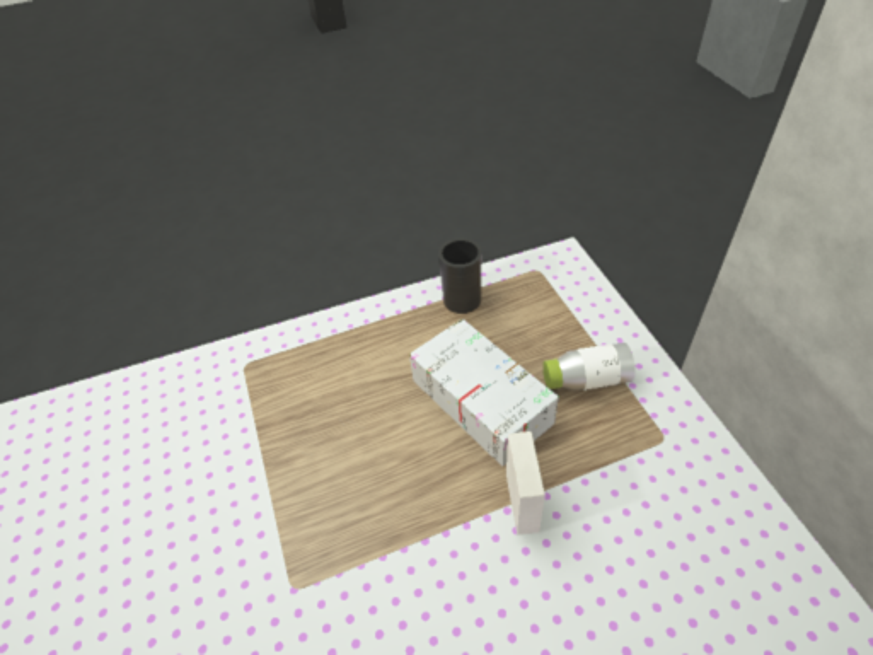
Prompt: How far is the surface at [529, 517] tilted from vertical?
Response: approximately 0°

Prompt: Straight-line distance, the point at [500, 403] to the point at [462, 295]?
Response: approximately 6.5 inches

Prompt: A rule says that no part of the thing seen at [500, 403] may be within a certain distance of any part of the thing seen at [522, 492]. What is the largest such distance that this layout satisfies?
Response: approximately 0.4 inches

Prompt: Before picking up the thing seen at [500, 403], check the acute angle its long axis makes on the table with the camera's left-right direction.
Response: approximately 50°

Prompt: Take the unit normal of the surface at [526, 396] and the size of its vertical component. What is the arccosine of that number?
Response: approximately 0°

